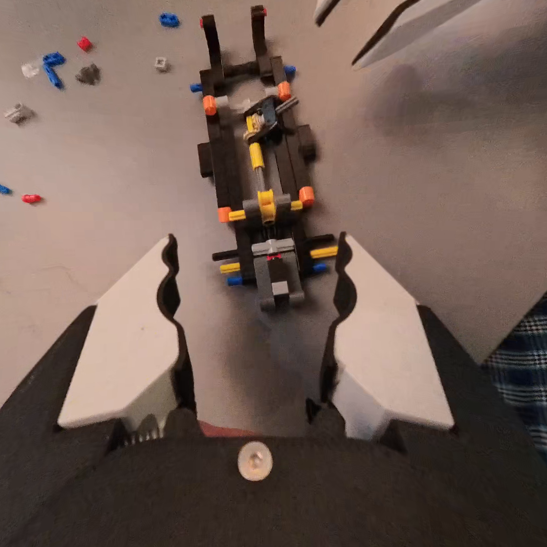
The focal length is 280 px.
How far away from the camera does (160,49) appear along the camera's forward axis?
0.203 m

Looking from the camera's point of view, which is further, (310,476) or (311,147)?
(311,147)

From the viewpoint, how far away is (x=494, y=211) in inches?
6.52

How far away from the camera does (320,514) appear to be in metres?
0.045

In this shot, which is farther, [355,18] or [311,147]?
[355,18]

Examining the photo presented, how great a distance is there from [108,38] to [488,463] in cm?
31.7

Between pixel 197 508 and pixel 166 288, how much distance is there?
0.066m

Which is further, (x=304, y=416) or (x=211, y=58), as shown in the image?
(x=211, y=58)

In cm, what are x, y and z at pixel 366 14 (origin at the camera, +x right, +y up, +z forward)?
(6.4, 18.0, 19.5)

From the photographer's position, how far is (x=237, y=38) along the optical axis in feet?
0.655

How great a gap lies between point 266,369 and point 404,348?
0.096 metres

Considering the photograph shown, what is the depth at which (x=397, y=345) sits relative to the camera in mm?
78

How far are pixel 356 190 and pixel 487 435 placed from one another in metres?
0.140

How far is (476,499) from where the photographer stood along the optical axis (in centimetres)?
5.1

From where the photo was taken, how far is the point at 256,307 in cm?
16.5

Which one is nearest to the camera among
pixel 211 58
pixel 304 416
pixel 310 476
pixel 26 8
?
pixel 310 476

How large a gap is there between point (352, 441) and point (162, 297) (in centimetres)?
6.8

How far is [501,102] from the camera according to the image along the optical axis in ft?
0.579

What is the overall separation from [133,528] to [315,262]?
0.455 ft

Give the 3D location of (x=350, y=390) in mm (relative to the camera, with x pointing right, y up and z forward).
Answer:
(18, -27, 68)

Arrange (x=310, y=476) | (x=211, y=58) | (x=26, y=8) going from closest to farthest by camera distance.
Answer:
(x=310, y=476) → (x=211, y=58) → (x=26, y=8)

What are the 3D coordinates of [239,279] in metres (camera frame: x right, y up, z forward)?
(-0.020, -0.003, 0.158)

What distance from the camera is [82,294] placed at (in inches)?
6.83
